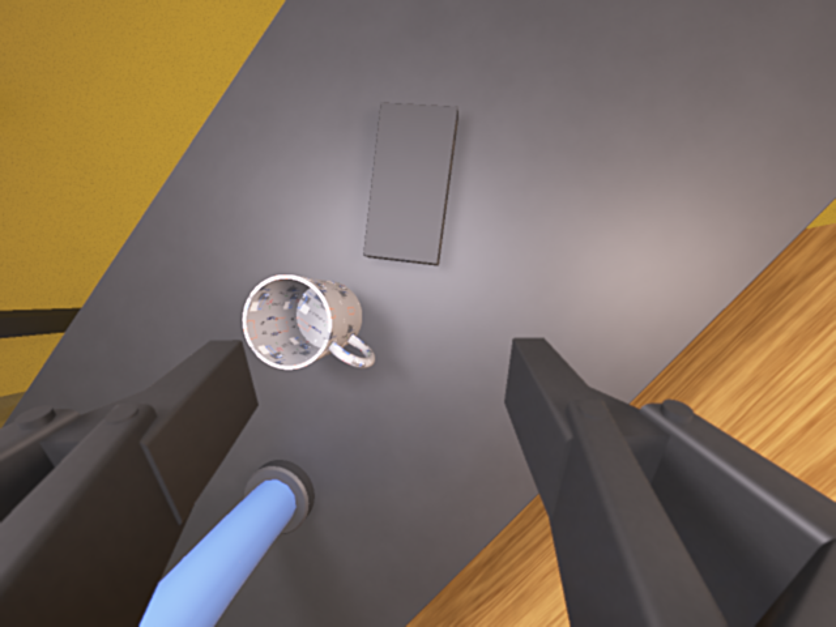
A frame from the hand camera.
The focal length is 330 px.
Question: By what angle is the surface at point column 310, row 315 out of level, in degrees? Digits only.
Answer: 0

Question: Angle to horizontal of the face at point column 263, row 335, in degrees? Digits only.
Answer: 89

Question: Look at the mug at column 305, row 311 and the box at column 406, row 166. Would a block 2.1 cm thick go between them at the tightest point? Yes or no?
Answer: Yes.

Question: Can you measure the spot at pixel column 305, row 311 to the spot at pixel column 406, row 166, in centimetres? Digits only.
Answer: 21.3

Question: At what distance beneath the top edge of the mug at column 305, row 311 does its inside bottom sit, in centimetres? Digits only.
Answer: 9.7

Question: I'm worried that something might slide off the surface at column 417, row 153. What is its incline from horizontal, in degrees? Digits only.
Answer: 0

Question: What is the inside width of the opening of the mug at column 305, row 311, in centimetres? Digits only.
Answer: 8.5

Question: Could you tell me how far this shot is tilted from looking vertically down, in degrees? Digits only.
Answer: 9

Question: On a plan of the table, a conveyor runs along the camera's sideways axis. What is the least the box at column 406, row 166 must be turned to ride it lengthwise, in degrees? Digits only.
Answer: 83

